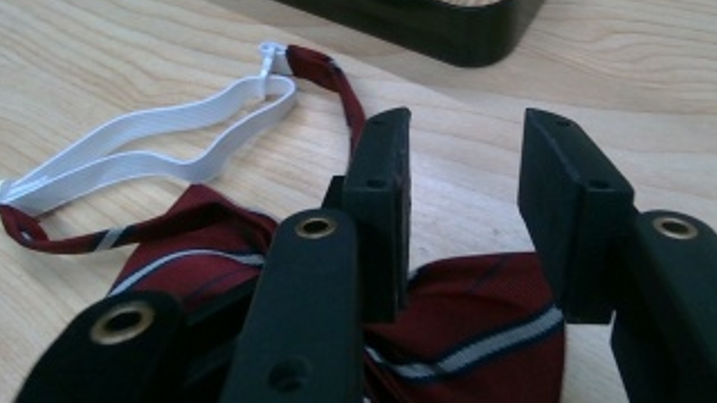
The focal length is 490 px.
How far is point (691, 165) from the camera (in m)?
0.15
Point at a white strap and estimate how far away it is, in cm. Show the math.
Position in the image: (84, 169)
Opposite edges: (31, 215), (294, 82)
Apparent span = √((294 - 31)² + (215 - 82)²) = 295 px
Actual span ≈ 10.0 cm
Distance from the camera = focal length · actual span / apparent span = 490 · 10.0 / 295 = 16.6 cm
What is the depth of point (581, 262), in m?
0.08
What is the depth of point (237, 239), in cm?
15.1
